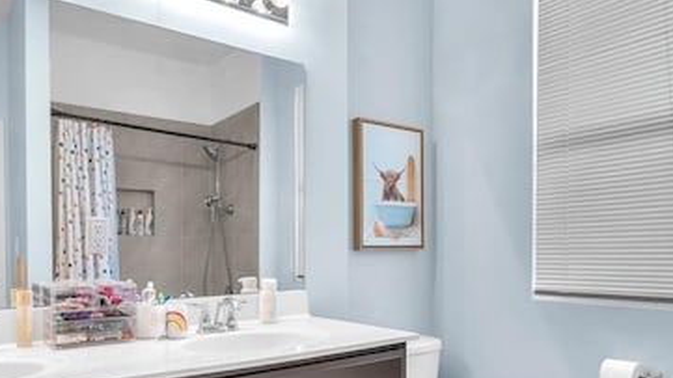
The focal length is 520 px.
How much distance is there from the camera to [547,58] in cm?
246

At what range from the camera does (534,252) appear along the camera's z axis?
7.98ft

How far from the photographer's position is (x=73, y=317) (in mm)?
1329

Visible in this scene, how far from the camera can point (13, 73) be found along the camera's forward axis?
1.45 m

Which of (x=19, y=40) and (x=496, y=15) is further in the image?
(x=496, y=15)

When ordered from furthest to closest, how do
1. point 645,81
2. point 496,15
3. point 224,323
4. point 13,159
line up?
point 496,15, point 645,81, point 224,323, point 13,159

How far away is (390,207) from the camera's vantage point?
254 centimetres

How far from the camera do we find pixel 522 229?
8.11 ft

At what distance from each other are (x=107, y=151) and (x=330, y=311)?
3.74ft

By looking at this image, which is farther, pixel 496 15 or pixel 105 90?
pixel 496 15

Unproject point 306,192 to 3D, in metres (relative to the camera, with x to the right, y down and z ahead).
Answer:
(-0.13, 0.02, 2.18)

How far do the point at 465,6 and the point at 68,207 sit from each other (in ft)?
6.90

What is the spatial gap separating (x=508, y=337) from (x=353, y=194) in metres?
0.95

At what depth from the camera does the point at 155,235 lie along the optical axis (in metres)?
1.71

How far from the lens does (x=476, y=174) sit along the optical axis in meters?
2.65

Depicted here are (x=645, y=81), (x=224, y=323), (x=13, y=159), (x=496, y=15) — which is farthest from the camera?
(x=496, y=15)

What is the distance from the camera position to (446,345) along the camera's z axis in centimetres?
271

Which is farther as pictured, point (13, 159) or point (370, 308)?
point (370, 308)

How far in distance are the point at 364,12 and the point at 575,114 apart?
1.00 meters

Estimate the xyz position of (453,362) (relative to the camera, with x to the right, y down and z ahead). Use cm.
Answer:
(56, 86, 268)

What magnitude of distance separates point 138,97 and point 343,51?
98cm

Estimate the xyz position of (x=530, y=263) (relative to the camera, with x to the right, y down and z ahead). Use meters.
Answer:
(0.81, 0.33, 2.44)

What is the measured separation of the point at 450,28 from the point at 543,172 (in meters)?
0.87
